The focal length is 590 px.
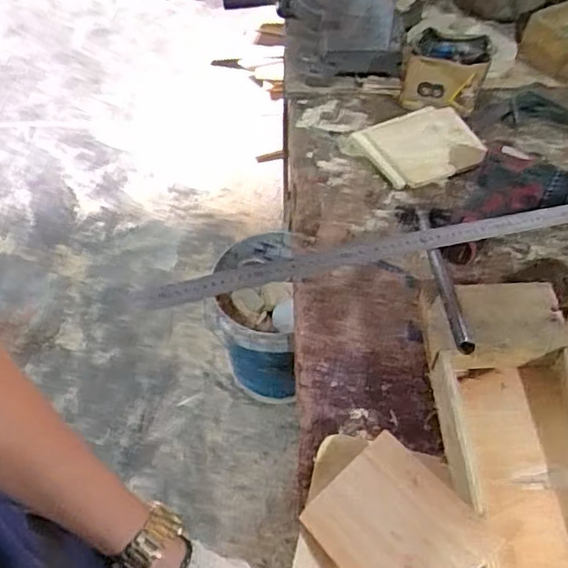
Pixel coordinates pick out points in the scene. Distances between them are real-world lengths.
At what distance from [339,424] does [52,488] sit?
11.94 inches

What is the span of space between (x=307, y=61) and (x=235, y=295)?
55.1 cm

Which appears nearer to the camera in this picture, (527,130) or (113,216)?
(527,130)

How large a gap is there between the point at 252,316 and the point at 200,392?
0.265 metres

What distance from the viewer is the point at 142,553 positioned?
356 mm

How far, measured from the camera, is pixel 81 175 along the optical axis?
186.6cm

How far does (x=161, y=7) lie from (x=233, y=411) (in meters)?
1.759

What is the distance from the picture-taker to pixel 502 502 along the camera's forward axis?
0.511 metres

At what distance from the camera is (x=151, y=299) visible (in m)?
0.595

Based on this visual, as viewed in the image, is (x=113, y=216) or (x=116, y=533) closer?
(x=116, y=533)

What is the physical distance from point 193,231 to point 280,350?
2.159 feet

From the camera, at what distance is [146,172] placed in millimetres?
1850

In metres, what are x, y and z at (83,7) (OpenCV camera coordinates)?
(-0.816, -1.125, 2.411)

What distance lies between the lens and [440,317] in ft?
1.895

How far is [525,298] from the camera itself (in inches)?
23.48

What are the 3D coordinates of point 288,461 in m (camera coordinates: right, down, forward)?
(0.011, 0.393, 1.309)

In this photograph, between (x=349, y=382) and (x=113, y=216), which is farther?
(x=113, y=216)

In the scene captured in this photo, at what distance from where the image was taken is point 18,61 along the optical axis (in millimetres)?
2231

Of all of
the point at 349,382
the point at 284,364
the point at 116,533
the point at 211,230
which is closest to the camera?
the point at 116,533

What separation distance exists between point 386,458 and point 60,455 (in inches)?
10.94

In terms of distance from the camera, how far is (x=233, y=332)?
1.199 m

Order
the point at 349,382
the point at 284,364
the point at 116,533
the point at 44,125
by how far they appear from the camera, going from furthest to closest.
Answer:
the point at 44,125 → the point at 284,364 → the point at 349,382 → the point at 116,533

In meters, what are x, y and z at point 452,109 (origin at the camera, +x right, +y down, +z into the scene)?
(0.235, -0.243, 0.825)
